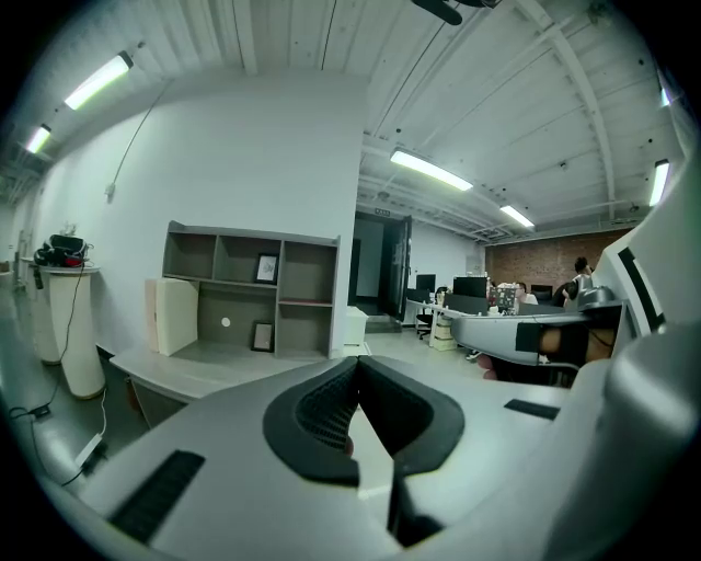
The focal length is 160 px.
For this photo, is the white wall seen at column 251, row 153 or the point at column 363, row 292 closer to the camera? Looks like the white wall seen at column 251, row 153.
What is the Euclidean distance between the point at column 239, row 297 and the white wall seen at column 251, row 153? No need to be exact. My estimate is 79 centimetres.
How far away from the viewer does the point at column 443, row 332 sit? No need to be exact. I'd say 246 centimetres.
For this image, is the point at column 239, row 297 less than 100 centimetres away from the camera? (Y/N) Y
